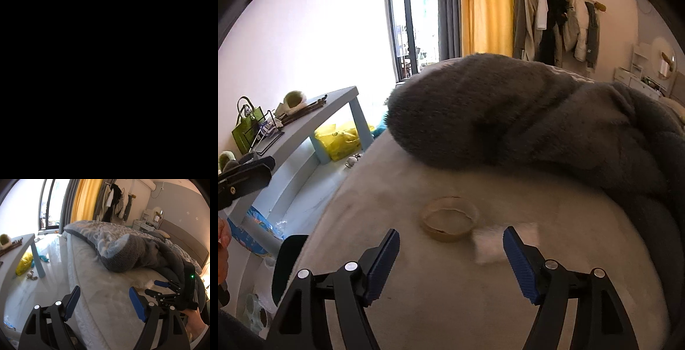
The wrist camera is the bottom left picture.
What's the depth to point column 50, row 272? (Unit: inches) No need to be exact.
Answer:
In camera coordinates, point column 50, row 272 has a depth of 29 in.
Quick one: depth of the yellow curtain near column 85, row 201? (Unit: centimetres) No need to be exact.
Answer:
The camera sees the yellow curtain near column 85, row 201 at a depth of 119 cm.
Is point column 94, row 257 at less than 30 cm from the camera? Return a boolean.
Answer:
false
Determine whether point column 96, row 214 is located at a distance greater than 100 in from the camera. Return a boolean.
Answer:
false
